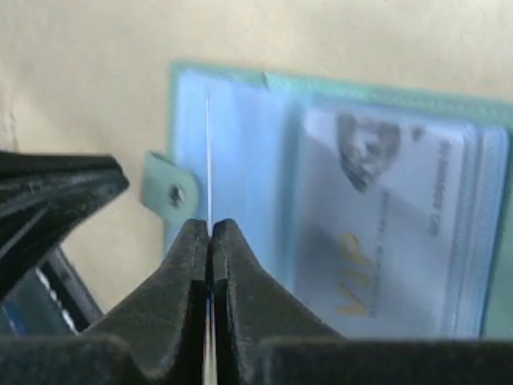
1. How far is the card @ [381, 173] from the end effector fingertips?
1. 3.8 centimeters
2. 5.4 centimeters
2. 5.4 centimeters
